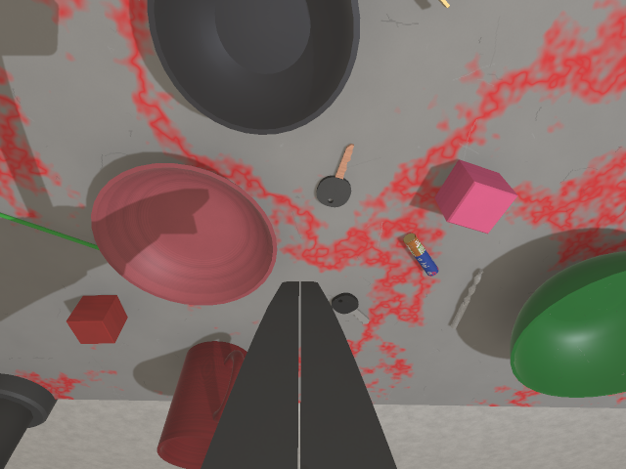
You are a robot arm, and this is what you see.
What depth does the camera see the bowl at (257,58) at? ~20.8 centimeters
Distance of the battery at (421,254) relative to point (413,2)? ~17.1 centimeters
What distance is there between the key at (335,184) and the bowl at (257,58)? ~9.5 centimeters
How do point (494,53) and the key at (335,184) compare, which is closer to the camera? point (494,53)
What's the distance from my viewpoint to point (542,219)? ~28.1 centimeters
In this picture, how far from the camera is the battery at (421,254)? ~28.9 centimeters
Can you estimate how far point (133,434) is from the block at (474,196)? ~256.6 centimeters
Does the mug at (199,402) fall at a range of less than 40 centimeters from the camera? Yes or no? yes
